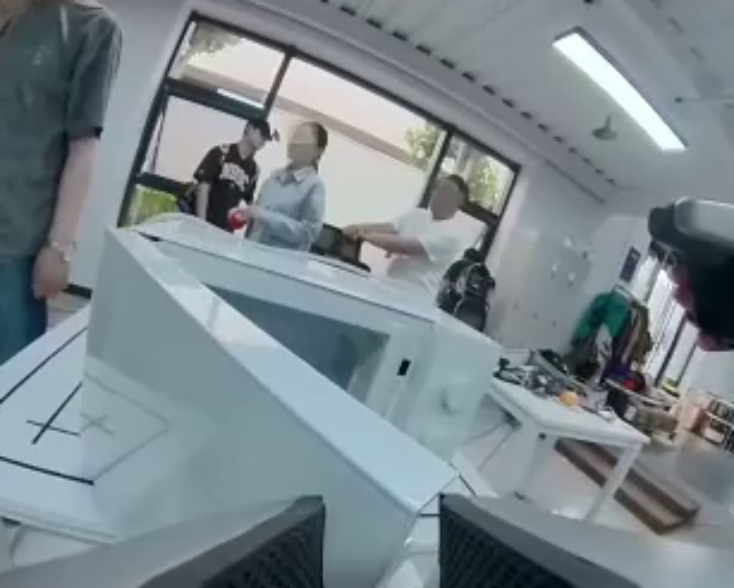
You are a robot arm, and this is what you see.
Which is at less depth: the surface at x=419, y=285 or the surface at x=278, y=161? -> the surface at x=419, y=285
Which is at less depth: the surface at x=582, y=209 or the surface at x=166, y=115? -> the surface at x=166, y=115
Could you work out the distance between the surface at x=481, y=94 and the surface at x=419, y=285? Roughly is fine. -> around 8 feet
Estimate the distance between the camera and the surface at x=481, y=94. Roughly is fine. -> around 10 feet
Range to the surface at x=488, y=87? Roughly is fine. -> around 10 feet
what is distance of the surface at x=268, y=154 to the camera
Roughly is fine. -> around 11 feet
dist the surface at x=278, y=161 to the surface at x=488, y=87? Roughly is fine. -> around 7 feet
